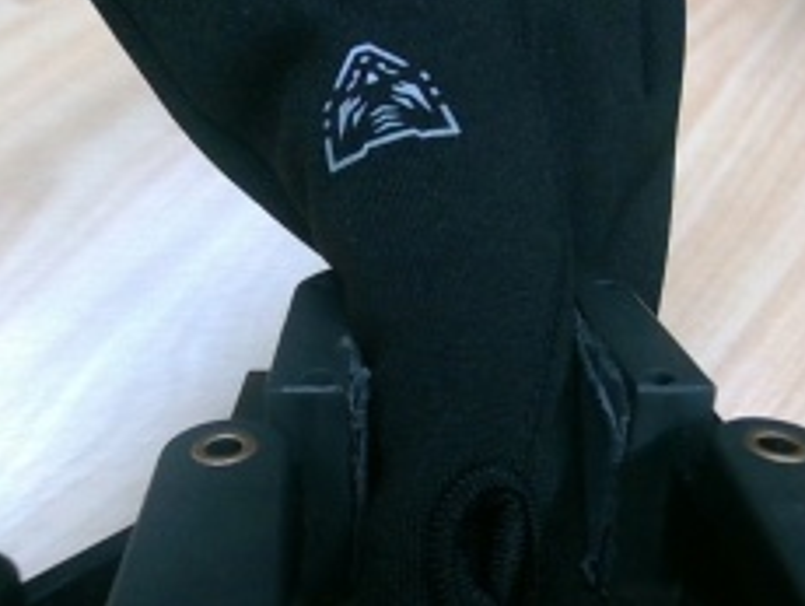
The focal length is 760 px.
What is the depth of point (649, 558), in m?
0.086
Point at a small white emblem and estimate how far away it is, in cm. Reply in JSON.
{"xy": [386, 110], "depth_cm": 9.3}
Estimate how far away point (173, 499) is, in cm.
6.7
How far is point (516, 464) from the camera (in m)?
0.085
